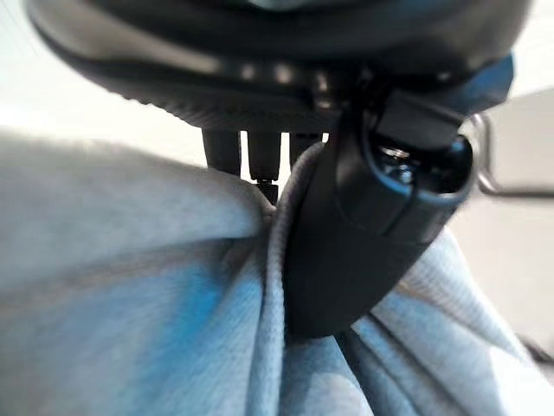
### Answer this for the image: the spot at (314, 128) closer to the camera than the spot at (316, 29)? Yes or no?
No.

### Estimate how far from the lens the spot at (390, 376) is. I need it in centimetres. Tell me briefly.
I'd estimate 7.6cm.

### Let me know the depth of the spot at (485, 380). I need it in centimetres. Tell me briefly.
Roughly 6.7cm from the viewpoint.

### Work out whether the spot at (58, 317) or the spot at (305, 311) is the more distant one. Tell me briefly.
That's the spot at (305, 311).

